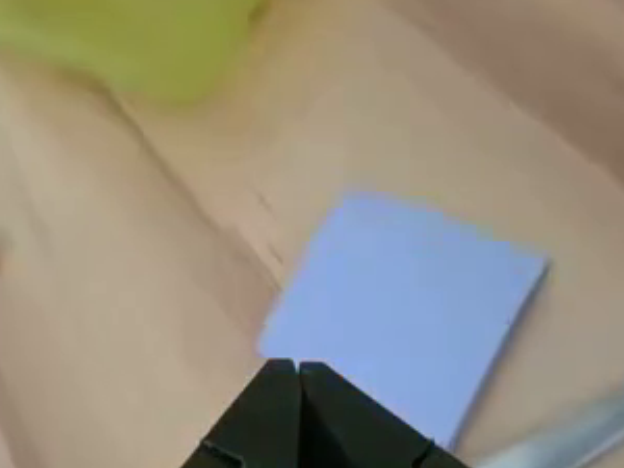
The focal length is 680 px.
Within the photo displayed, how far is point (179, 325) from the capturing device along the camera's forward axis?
0.27m

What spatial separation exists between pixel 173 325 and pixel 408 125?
0.393 feet

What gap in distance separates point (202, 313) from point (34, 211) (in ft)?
0.37

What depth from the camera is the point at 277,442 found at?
7.5cm

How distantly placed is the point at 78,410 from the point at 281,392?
20.6cm

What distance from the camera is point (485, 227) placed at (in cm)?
24.0

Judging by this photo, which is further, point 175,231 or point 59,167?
point 59,167

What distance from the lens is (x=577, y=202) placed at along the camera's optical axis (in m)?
0.23

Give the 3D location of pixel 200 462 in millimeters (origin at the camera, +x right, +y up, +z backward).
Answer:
(-12, -24, -69)

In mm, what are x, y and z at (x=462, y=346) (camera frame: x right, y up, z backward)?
(48, -37, -224)

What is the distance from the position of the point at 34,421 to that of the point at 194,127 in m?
0.14

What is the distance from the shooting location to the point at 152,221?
0.29 meters

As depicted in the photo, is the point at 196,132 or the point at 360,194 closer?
the point at 360,194

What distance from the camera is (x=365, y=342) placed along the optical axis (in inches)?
9.18

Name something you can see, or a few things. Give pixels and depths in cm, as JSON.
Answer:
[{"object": "pale blue notepad", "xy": [412, 308], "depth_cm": 23.3}]

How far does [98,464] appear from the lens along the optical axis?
0.26m

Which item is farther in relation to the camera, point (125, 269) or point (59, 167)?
point (59, 167)

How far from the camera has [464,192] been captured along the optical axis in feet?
0.81
